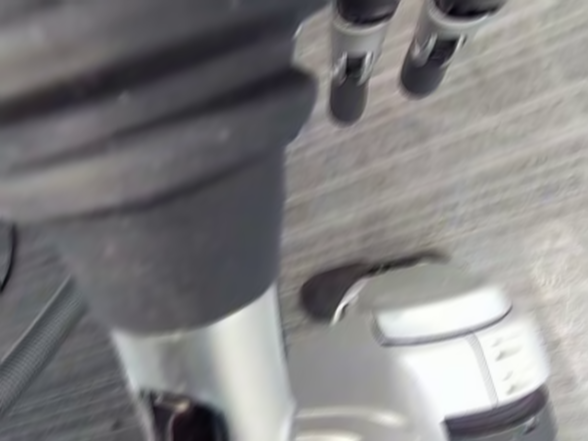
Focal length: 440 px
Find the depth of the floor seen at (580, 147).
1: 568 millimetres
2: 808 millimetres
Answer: 1
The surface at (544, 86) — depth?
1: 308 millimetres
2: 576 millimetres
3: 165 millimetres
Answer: 2
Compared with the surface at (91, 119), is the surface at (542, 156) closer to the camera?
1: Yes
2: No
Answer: 2
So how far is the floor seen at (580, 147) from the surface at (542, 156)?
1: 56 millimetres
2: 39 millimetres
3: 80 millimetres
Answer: 2
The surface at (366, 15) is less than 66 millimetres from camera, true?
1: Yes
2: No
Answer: 2
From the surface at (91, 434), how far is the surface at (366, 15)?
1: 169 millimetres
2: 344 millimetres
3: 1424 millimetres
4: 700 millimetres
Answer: 4
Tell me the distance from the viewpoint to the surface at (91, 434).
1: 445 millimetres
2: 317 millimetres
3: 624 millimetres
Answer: 3
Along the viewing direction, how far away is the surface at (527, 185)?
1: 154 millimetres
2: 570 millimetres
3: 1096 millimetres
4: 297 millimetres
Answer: 2
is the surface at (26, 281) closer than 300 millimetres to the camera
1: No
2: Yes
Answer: 1
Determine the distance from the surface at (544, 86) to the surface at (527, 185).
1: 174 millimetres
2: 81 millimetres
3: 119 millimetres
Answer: 3
